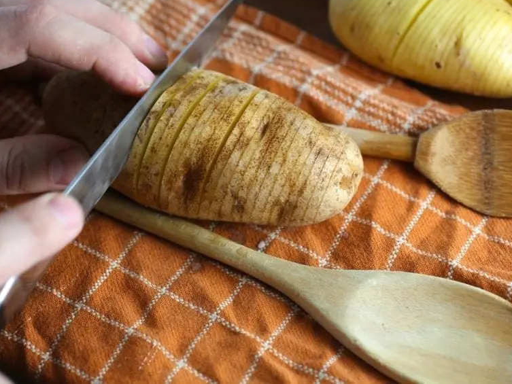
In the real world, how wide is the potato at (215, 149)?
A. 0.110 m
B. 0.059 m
B
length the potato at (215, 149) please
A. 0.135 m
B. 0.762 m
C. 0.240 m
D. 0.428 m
A
